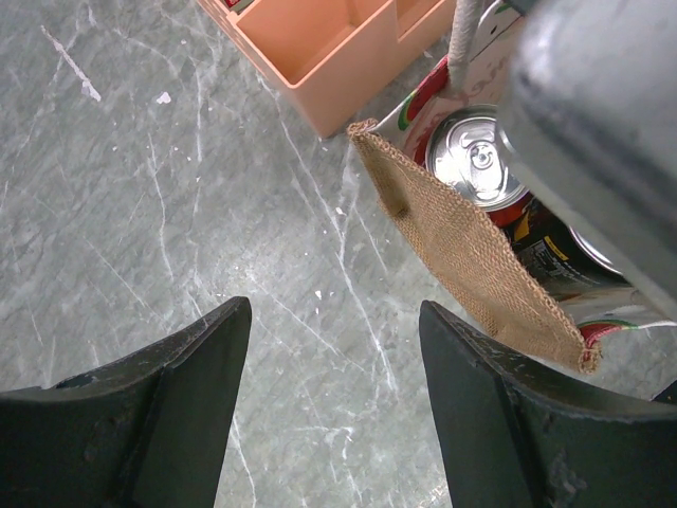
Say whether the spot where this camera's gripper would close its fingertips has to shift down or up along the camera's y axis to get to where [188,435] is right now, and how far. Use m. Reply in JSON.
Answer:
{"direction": "down", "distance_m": 0.020}

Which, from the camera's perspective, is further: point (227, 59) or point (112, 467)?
point (227, 59)

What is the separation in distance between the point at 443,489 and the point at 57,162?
42.9 cm

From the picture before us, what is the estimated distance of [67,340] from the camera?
1.186 ft

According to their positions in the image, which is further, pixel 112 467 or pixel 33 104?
pixel 33 104

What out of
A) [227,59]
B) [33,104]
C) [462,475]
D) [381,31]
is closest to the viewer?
[462,475]

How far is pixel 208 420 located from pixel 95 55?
0.41 meters

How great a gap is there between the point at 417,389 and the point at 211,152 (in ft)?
0.83

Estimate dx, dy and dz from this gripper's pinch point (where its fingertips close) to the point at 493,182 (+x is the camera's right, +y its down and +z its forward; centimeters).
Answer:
(7.3, -5.4, 4.7)

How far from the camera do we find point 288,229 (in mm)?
334

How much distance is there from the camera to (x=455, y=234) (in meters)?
0.19

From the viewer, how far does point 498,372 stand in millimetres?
83

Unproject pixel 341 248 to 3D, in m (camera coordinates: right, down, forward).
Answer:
(0.003, -0.007, 0.325)

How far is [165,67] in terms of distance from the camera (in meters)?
0.37

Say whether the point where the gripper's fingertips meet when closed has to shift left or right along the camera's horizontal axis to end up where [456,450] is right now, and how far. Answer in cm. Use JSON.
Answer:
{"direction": "right", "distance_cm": 2.8}

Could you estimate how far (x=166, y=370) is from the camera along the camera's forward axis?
0.08m

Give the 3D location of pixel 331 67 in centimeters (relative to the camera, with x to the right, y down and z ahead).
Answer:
(-0.4, -11.7, 25.5)

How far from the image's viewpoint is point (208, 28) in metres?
0.36

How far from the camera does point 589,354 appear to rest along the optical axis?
0.15 metres

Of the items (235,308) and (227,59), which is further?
(227,59)

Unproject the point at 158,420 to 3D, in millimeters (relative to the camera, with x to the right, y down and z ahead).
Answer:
(-33, 30, 75)

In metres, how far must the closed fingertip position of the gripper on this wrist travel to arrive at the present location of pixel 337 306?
0.17

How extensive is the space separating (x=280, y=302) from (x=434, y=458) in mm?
163

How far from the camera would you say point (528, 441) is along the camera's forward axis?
64 mm

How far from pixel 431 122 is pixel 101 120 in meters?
0.32

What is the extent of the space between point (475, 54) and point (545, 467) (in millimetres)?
186

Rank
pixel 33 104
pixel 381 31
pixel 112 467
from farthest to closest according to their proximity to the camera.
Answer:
pixel 33 104
pixel 381 31
pixel 112 467
